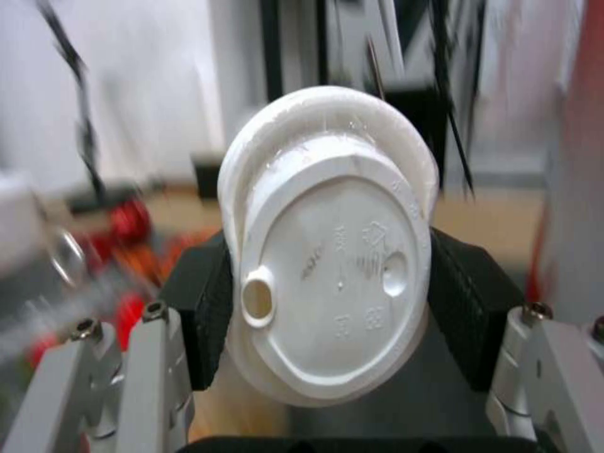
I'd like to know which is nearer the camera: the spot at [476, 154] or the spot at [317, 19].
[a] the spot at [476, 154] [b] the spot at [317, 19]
[b] the spot at [317, 19]
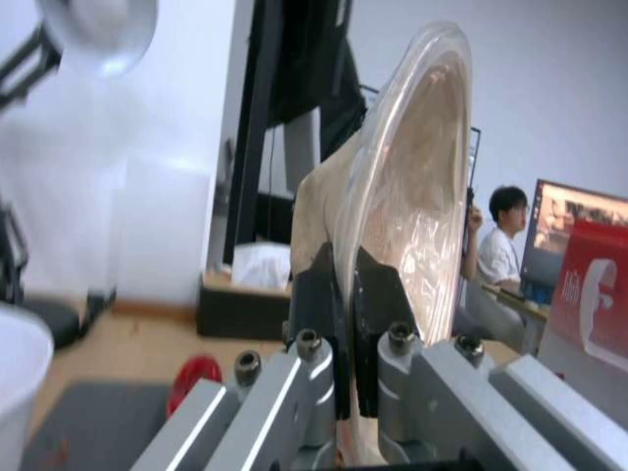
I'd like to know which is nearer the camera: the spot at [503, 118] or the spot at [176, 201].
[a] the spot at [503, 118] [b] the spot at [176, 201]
[b] the spot at [176, 201]
